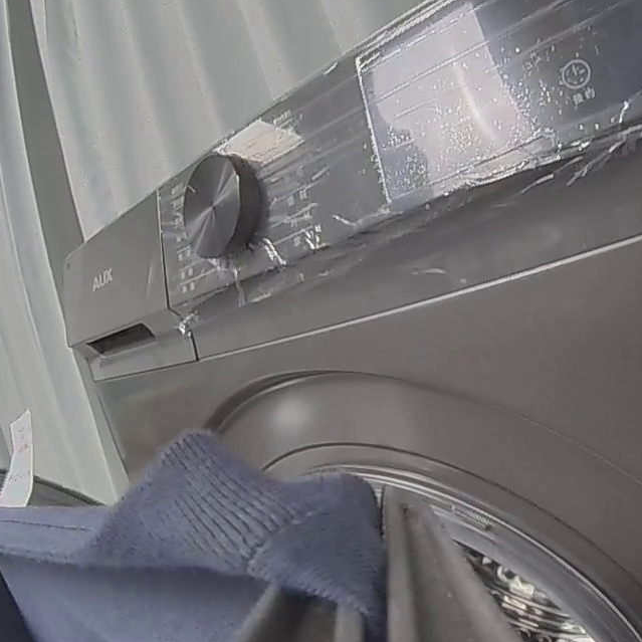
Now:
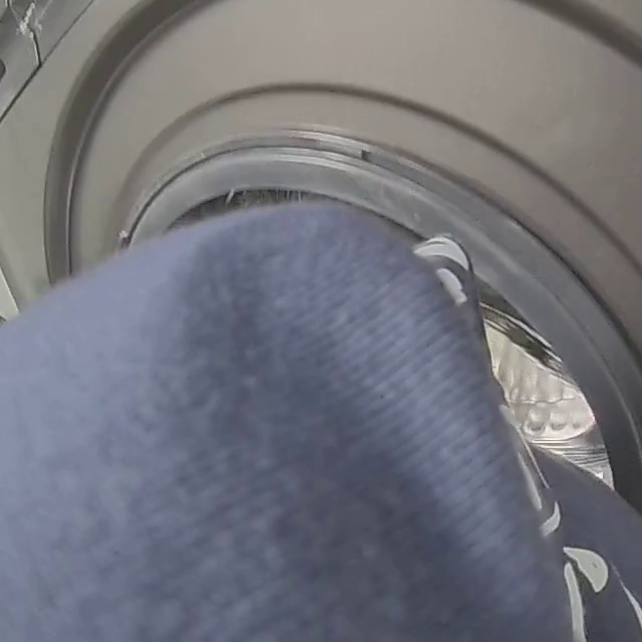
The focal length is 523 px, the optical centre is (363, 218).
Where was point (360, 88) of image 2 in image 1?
[486, 480]
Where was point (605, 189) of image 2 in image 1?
out of view
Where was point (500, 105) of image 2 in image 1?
[587, 519]
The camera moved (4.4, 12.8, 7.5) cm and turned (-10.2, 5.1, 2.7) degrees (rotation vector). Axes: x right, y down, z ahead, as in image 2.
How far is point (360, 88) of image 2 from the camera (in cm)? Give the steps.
Same point in image 1: (486, 480)
Lens distortion: too large to triangulate
Estimated depth ≈ 18.3 cm
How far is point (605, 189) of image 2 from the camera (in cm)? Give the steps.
Same point in image 1: out of view, so can't triangulate
Estimated depth ≈ 15.0 cm
